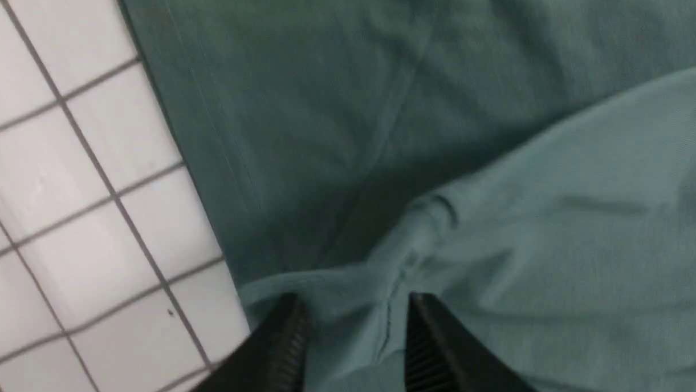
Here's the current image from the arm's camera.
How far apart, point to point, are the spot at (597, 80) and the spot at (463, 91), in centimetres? 4.6
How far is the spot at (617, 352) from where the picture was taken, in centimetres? 20.5
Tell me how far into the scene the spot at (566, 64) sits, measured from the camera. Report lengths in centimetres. 18.2
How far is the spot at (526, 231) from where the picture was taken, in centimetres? 19.7
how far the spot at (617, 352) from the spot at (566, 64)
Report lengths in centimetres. 11.5
